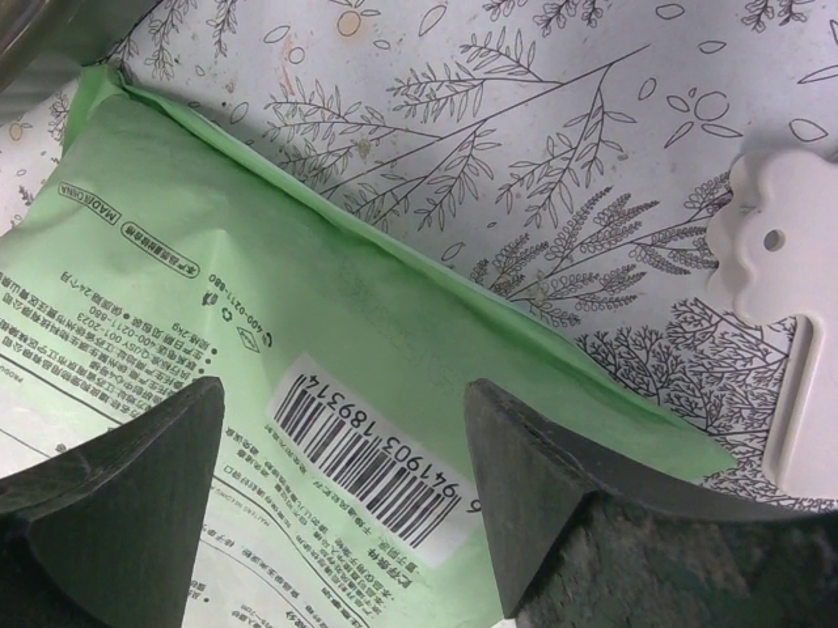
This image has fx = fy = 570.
Operator: Tell me how far the end effector's fingertips are from the white plastic clip.
A) 0.18 meters
B) 0.12 meters
Robot: B
